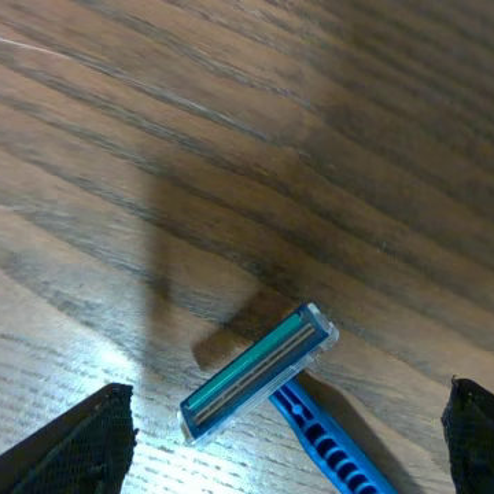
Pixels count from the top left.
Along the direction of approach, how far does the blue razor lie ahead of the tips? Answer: 0.4 in.
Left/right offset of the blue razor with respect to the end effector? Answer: Left 0.2 in.
